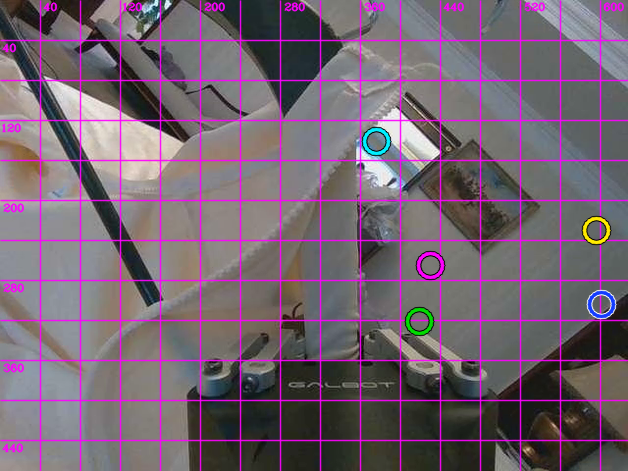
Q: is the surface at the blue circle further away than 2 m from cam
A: Yes
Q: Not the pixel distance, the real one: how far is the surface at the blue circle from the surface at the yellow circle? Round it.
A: Approximately 0.6 m
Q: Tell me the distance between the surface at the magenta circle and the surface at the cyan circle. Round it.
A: Approximately 1.2 m
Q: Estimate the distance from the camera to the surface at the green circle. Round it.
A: Approximately 3.4 m
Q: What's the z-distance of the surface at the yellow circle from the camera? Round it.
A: Approximately 3.1 m
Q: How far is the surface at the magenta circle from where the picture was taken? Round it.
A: Approximately 3.4 m
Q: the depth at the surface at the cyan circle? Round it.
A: Approximately 3.5 m
